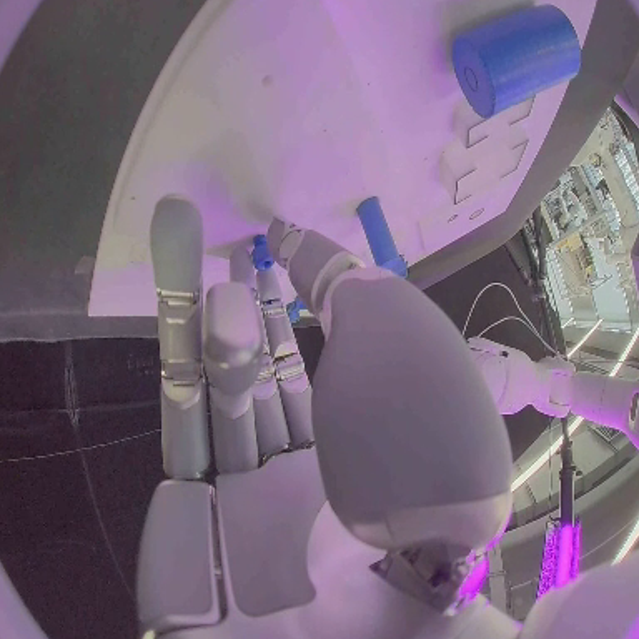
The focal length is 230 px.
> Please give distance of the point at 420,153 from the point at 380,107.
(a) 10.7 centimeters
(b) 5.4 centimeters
b
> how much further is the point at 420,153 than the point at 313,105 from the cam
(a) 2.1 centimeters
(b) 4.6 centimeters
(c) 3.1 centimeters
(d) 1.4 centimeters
b
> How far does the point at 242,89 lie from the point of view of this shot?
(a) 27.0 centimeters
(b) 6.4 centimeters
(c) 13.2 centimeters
b
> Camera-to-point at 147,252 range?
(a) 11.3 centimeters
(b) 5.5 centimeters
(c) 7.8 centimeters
a
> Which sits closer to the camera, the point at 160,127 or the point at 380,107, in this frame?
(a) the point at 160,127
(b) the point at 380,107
a
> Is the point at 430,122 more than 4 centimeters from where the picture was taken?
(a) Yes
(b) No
a
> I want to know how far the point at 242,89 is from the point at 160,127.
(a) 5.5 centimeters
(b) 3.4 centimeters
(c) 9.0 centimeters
b
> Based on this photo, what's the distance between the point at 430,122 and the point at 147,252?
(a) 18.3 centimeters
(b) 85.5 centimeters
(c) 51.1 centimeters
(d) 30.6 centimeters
a
